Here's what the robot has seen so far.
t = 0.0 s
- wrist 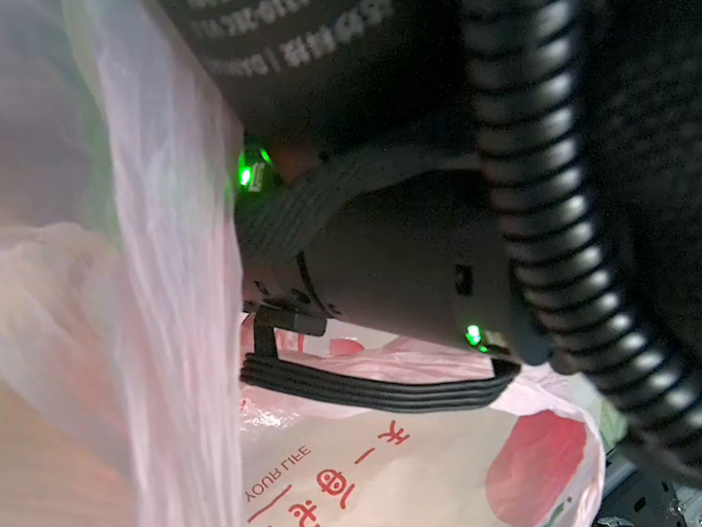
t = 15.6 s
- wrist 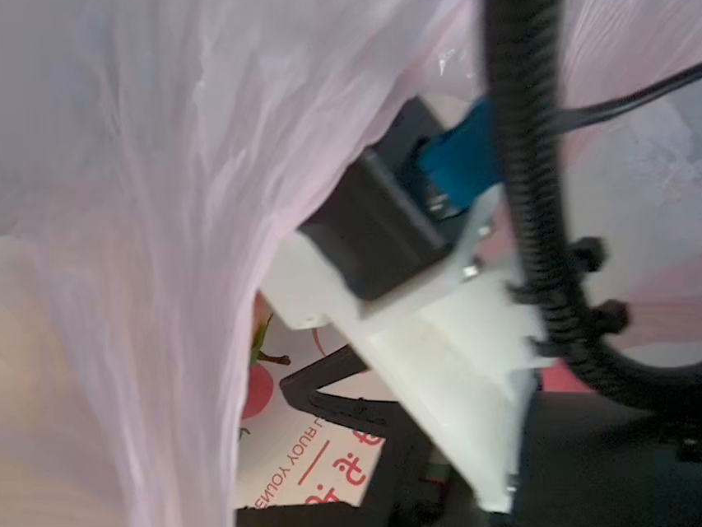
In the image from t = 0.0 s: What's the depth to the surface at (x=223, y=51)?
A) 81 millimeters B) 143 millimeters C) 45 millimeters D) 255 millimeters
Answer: A
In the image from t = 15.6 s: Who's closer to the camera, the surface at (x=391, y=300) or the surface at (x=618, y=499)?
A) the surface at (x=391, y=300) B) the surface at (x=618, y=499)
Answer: A
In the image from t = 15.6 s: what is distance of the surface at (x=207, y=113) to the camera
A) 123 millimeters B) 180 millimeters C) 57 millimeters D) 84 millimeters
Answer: D
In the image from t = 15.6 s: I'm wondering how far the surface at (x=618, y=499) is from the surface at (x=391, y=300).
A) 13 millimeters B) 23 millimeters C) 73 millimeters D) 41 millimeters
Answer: C
